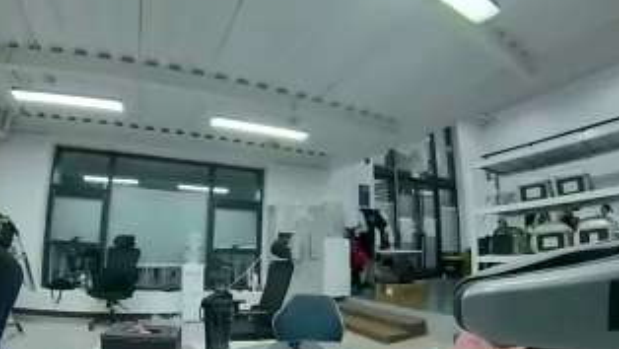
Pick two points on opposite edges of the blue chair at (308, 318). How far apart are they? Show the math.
Physical size ≈ 44.8 cm
Edge pixels: (272, 322), (341, 316)
Apparent size = √((341 - 272)² + (322 - 316)²) = 69 px
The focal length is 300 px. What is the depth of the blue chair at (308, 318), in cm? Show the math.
Depth = focal length · physical size / apparent size = 300 · 44.8 / 69 = 194.8 cm
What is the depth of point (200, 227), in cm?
490.9
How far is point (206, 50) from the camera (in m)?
2.651
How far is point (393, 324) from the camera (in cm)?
360.2
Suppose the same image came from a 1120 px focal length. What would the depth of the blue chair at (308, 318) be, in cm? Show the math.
Depth = focal length · physical size / apparent size = 1120 · 44.8 / 69 = 727.2 cm
